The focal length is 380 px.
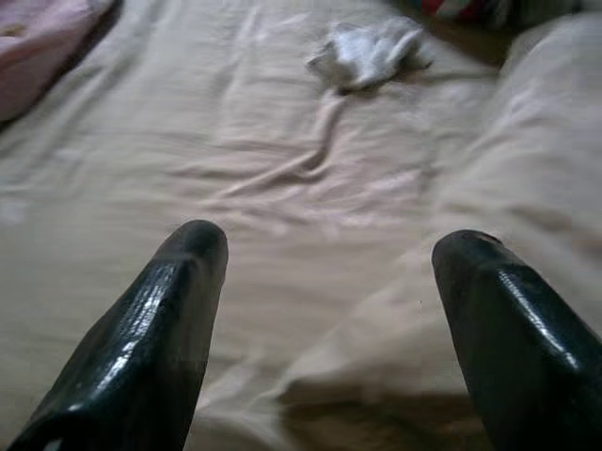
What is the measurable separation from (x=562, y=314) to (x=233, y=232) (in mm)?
353

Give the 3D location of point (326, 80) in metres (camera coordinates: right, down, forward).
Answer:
(0.033, -0.219, 0.560)

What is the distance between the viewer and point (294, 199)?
42.8cm

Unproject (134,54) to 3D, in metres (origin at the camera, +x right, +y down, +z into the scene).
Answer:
(-0.255, -0.260, 0.560)

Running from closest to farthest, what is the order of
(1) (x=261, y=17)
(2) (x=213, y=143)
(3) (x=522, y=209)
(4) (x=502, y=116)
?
1. (3) (x=522, y=209)
2. (4) (x=502, y=116)
3. (2) (x=213, y=143)
4. (1) (x=261, y=17)

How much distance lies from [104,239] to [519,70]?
0.538 metres

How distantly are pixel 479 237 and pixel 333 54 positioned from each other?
0.529m

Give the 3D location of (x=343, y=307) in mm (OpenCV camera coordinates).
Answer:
(36, 75, 350)

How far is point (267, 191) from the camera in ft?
1.418

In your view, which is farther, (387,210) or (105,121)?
(105,121)

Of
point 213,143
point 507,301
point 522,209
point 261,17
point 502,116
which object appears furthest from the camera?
point 261,17

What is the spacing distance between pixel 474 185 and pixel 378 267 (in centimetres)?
11.8

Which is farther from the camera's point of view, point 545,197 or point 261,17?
point 261,17

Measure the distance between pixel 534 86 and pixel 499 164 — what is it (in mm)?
148

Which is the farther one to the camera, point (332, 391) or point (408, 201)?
point (408, 201)

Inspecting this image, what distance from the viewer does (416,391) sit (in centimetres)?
22.9

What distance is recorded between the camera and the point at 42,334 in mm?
320

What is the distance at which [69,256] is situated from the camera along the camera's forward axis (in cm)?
36.6

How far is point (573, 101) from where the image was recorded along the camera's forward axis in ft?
1.253

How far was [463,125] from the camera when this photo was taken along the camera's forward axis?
0.520 m

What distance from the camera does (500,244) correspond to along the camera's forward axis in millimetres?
90

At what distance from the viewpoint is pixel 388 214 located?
16.64 inches

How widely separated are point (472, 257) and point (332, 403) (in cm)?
24.7
